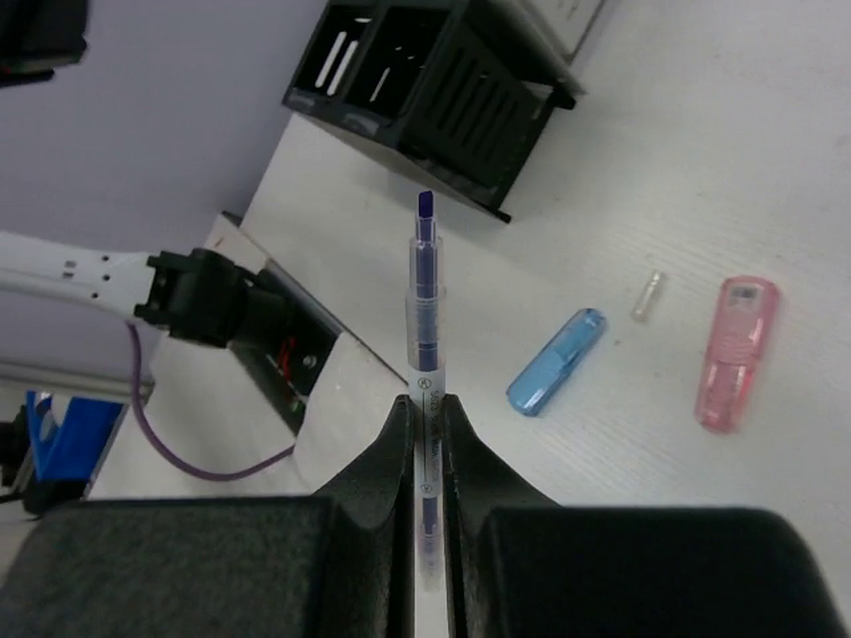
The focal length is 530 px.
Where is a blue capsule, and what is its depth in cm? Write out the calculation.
Location: (556, 362)
Endpoints: (516, 409), (595, 310)
Size in the image = √((595 - 516)² + (409 - 310)²) = 127 px
Actual size ≈ 8.4 cm
Distance from the camera = focal length × actual size / size in the image = 530 × 8.4 / 127 = 35.1 cm
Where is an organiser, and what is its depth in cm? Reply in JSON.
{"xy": [466, 100], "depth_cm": 35.1}
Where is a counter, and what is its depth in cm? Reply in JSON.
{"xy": [692, 146], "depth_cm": 33.3}
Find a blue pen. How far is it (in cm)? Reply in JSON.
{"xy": [423, 286], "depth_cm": 12.6}
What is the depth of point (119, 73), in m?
0.633
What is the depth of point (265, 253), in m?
0.672
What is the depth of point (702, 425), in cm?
28.9
